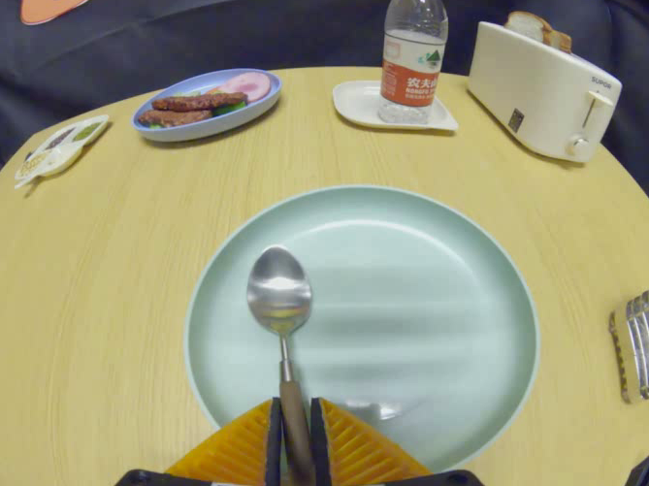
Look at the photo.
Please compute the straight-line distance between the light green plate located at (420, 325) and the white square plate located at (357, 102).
Around 0.336 m.
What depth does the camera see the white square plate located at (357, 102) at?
The white square plate located at (357, 102) sits about 0.350 m away.
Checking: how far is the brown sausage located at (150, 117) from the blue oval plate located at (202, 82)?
~0.139 m
